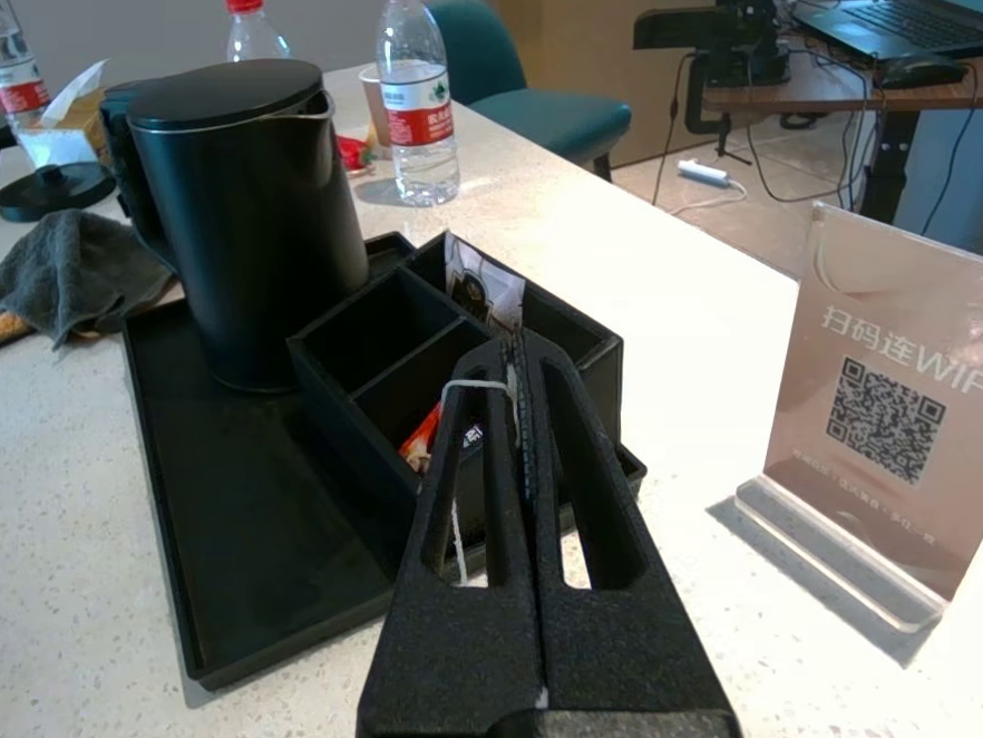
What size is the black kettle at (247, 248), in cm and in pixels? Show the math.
Physical size ≈ 21.4 cm
Edges: (207, 67), (279, 390)
Size in the image = √((279 − 207)² + (390 − 67)²) = 331 px
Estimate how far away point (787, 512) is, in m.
0.362
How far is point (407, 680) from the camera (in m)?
0.070
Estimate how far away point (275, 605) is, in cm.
35.5
